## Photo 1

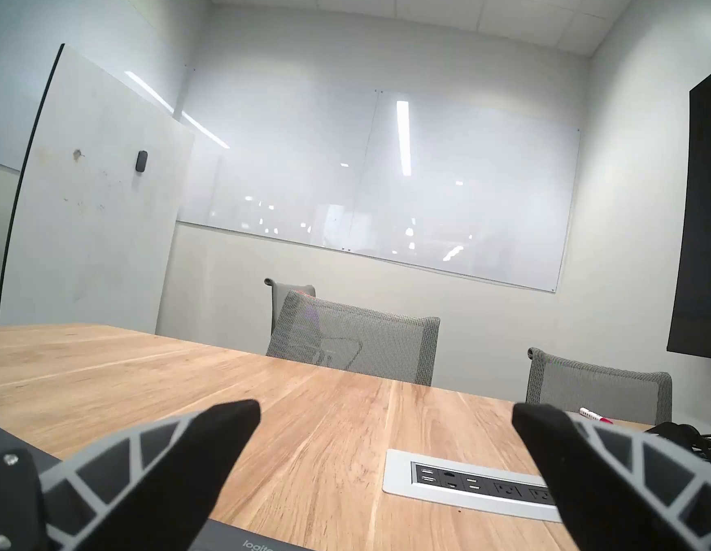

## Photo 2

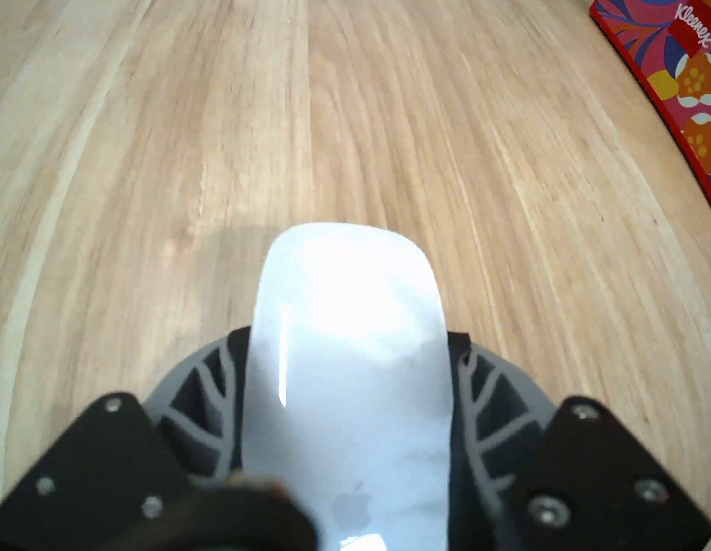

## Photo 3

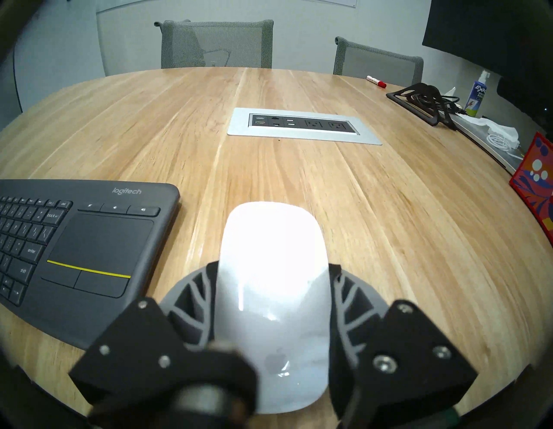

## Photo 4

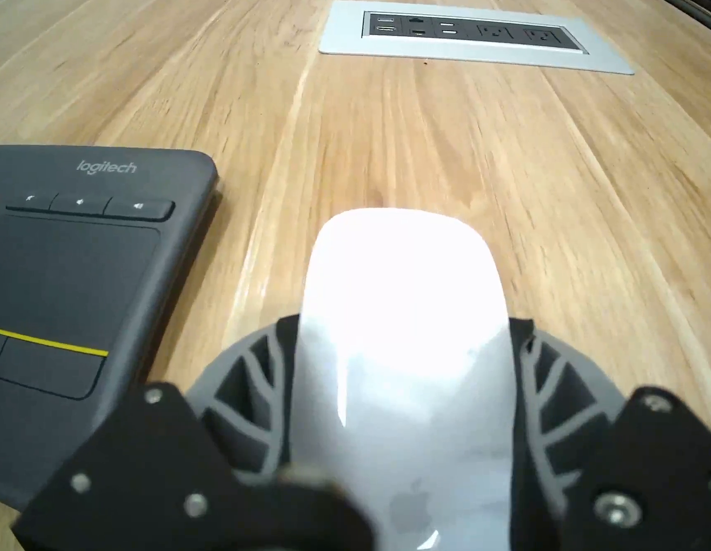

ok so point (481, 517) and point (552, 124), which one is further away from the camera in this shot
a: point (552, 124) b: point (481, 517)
a
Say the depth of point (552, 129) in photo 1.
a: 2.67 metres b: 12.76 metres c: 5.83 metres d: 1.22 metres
a
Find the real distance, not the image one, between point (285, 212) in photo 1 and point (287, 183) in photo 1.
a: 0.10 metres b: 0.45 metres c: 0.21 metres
c
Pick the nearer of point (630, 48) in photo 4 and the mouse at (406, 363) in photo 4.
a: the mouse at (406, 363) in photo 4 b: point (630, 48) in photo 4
a
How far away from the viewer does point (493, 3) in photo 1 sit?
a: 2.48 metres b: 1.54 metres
a
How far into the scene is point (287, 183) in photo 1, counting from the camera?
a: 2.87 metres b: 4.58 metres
a
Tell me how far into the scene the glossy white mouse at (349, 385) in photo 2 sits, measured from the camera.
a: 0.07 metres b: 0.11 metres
b
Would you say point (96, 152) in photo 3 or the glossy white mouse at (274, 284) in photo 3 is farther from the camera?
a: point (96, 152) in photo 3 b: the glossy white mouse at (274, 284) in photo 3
a
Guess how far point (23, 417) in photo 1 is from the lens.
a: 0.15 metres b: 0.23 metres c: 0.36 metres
c
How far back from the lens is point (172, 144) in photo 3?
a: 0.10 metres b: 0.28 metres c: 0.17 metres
b
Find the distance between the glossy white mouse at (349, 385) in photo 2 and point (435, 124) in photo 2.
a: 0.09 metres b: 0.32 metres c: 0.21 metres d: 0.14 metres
d
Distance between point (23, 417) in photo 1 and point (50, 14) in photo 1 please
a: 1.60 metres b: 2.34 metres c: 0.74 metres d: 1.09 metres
b
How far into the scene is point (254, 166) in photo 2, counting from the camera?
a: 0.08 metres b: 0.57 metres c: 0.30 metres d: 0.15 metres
d
